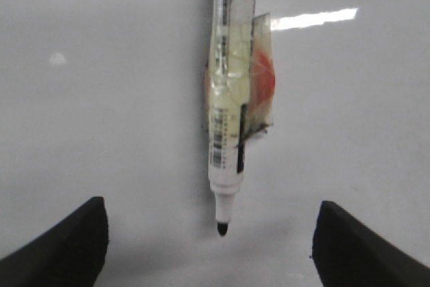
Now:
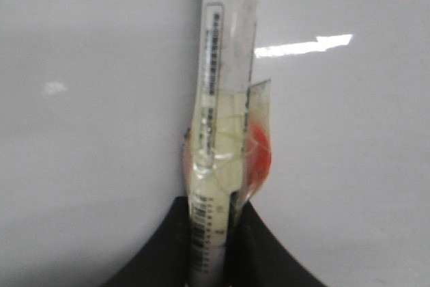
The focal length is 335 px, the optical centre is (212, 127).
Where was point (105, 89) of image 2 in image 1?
[128, 29]
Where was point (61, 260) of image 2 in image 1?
[93, 172]
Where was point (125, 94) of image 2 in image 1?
[144, 34]
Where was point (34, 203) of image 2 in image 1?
[72, 125]
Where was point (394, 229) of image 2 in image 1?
[361, 148]
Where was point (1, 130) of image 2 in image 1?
[45, 63]
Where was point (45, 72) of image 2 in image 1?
[80, 15]
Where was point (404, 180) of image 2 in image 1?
[370, 107]
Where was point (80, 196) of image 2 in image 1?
[109, 119]
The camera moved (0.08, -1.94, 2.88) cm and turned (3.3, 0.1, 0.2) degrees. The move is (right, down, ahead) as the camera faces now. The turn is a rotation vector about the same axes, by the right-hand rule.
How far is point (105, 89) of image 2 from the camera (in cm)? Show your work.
In image 1: (128, 29)
Lens distortion: small
With the camera's turn undone = (128, 29) rotated by (-3.3, -0.1, -0.2) degrees = (128, 50)
Disparity in y = 50 − 89 = -39 px
Pixels from centre = 50 − 127 = -77 px
Depth = (focal length × move down − pixels from centre × move ahead) / disparity = (335 × (-1.94) − (-77) × 2.88) / (-39) = (-649.9 − (-221.76)) / (-39) = -428.14 / (-39) = 11.0 cm
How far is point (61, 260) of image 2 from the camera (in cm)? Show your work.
In image 1: (93, 172)
Lens distortion: small
With the camera's turn undone = (93, 172) rotated by (-3.3, -0.1, -0.2) degrees = (91, 192)
Disparity in y = 192 − 260 = -68 px
Pixels from centre = 192 − 127 = 65 px
Depth = (focal length × move down − pixels from centre × move ahead) / disparity = (335 × (-1.94) − 65 × 2.88) / (-68) = (-649.9 − 187.2) / (-68) = -837.1 / (-68) = 12.3 cm
